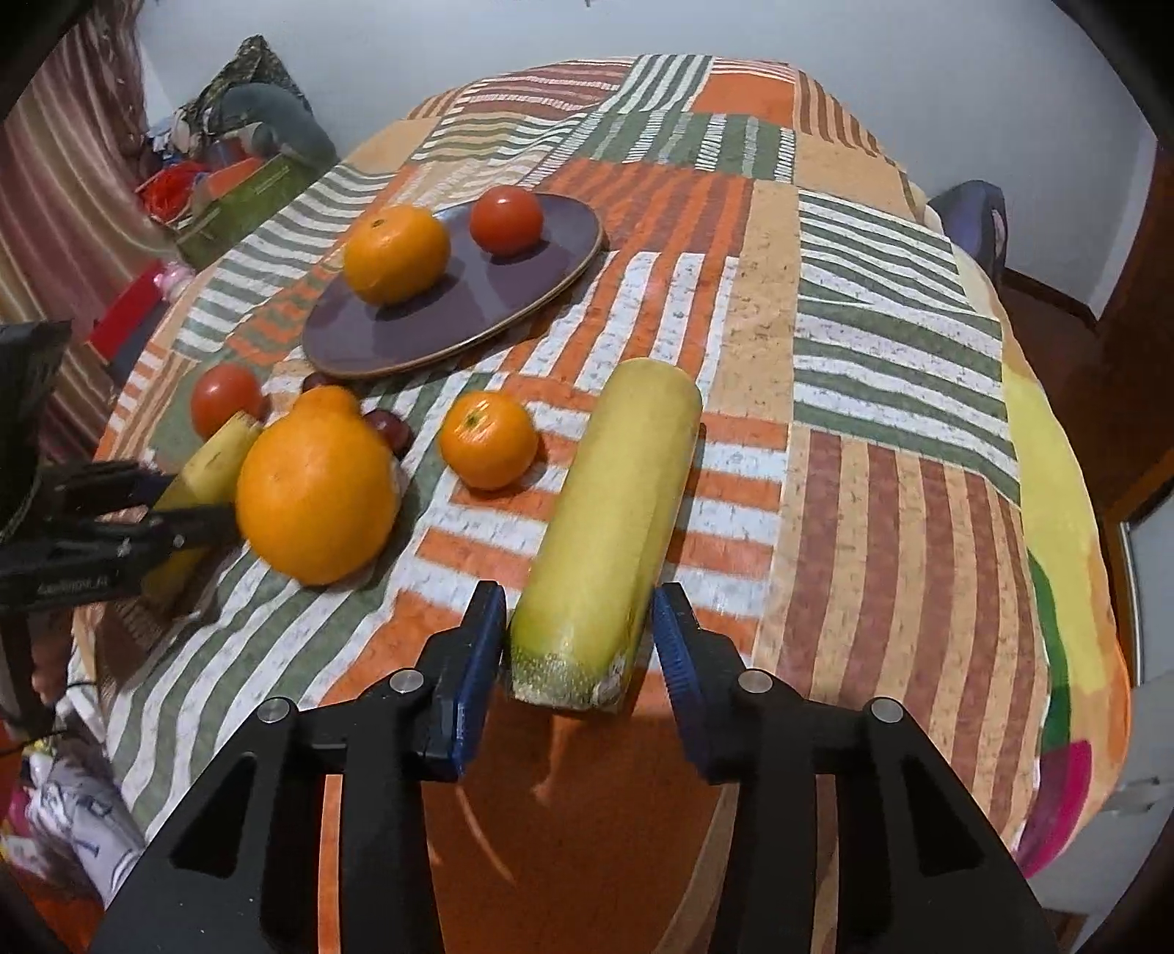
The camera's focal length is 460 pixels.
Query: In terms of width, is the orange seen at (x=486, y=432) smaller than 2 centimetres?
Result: no
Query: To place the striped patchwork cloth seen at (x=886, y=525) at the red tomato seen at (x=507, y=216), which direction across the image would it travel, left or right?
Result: left
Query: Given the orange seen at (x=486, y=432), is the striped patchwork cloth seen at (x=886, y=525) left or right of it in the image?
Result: right
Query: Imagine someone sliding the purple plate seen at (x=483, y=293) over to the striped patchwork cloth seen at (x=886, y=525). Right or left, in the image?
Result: right
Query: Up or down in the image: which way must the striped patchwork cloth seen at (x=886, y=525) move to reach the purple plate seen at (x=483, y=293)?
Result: up
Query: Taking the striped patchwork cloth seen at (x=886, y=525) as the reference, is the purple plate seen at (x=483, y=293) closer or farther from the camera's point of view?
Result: farther
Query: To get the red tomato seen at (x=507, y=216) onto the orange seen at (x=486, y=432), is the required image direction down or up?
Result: down
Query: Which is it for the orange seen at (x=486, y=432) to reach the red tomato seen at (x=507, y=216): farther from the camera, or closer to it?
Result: farther
